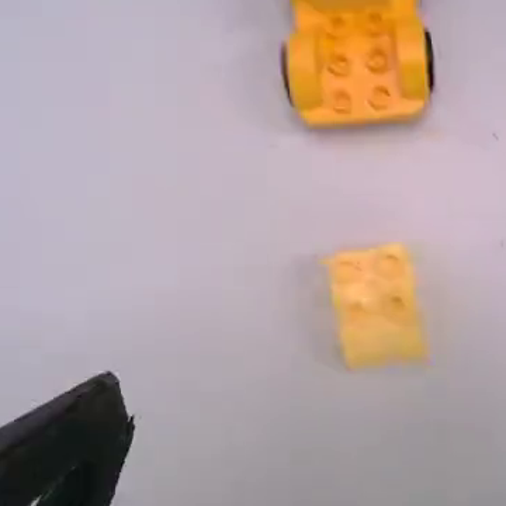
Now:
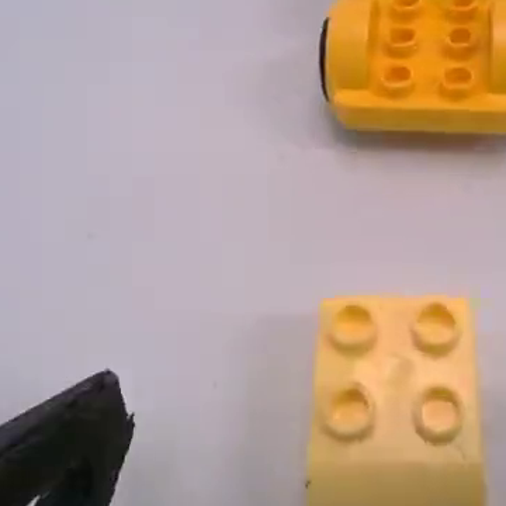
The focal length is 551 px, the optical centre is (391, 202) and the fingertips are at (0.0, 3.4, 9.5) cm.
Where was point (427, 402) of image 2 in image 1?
[390, 303]
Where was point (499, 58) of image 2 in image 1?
[404, 73]
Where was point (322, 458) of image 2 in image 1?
[347, 337]
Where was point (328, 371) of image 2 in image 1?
[339, 296]
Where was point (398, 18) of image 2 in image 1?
[332, 40]
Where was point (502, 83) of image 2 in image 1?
[409, 92]
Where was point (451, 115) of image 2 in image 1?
[380, 118]
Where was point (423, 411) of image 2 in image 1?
[388, 308]
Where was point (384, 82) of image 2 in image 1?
[334, 104]
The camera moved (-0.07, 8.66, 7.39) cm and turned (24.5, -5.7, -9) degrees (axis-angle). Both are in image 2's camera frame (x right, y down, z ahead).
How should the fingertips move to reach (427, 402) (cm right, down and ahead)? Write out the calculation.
Match in image 1: (390, 303)
Lens distortion: small
Without the rotation = (390, 303) rotated by (-24.5, 5.7, 9) degrees = (411, 589)
Parallax in y = 589 - 402 = 187 px
Pixels from centre = 589 - 202 = 387 px
Depth = (focal length × move down - pixels from centre × move ahead) / parallax = (551 × 8.66 - 387 × 7.39) / 187 = (4771.66 - 2859.93) / 187 = 1911.73 / 187 = 10.2 cm
Right of the camera = (x - centre x) × depth / focal length = (427 - 391) × 10.2 / 551 = 0.7 cm
Down from the camera = (y - centre y) × depth / focal length = (402 - 202) × 10.2 / 551 = 3.7 cm
From the fingertips = (right, down, depth) - fingertips = (0.7, 3.7, 10.2) - (0.0, 3.4, 9.5) = (0.7, 0.3, 0.7) cm
Would closing now pinch that exact spot? maybe
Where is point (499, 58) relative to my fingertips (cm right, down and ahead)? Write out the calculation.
Match in image 1: (404, 73)
Lens distortion: small
Without the rotation = (404, 73) rotated by (-24.5, 5.7, 9) degrees = (461, 320)
Parallax in y = 320 - 58 = 262 px
Pixels from centre = 320 - 202 = 118 px
Depth = (focal length × move down - pixels from centre × move ahead) / parallax = (551 × 8.66 - 118 × 7.39) / 262 = (4771.66 - 872.02) / 262 = 3899.64 / 262 = 14.9 cm
Right of the camera = (x - centre x) × depth / focal length = (499 - 391) × 14.9 / 551 = 2.9 cm
Down from the camera = (y - centre y) × depth / focal length = (58 - 202) × 14.9 / 551 = -3.9 cm
From the fingertips = (right, down, depth) - fingertips = (2.9, -3.9, 14.9) - (0.0, 3.4, 9.5) = (2.9, -7.3, 5.4) cm
Would closing now pinch that exact spot? no
